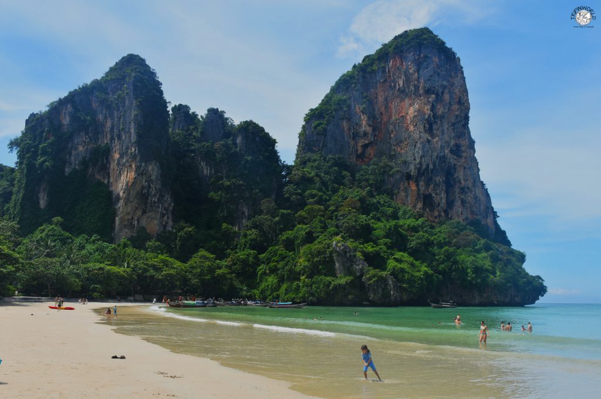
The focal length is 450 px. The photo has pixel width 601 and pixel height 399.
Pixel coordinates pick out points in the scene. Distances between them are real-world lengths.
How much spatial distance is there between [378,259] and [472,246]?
70.1ft

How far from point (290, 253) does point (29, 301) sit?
33.5 m

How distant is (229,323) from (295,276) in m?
30.0

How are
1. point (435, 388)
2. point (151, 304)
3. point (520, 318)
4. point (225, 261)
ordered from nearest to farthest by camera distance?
point (435, 388)
point (520, 318)
point (151, 304)
point (225, 261)

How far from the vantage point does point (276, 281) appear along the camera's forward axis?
195 feet

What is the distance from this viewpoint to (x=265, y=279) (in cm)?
6125

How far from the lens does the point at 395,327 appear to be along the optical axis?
27703 mm

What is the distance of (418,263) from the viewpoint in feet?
204

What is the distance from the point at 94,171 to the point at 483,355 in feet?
241

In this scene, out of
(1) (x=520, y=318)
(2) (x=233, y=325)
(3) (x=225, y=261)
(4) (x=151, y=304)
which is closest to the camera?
(2) (x=233, y=325)

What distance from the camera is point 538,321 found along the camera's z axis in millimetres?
39188

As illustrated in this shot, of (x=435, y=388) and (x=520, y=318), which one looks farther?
(x=520, y=318)

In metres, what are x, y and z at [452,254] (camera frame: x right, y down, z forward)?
(22.47, 8.13, 67.25)

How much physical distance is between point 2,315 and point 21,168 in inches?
2394

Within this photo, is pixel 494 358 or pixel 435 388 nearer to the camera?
pixel 435 388

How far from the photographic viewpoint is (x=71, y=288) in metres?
44.1

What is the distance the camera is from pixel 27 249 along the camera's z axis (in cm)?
5350

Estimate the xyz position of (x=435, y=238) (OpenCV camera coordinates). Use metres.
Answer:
(20.46, 5.93, 69.00)

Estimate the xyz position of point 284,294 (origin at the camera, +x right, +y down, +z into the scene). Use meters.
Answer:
(-2.03, 12.00, 57.12)

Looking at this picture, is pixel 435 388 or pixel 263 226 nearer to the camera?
pixel 435 388

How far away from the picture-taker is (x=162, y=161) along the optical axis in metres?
74.9

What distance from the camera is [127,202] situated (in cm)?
7081

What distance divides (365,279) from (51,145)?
183ft
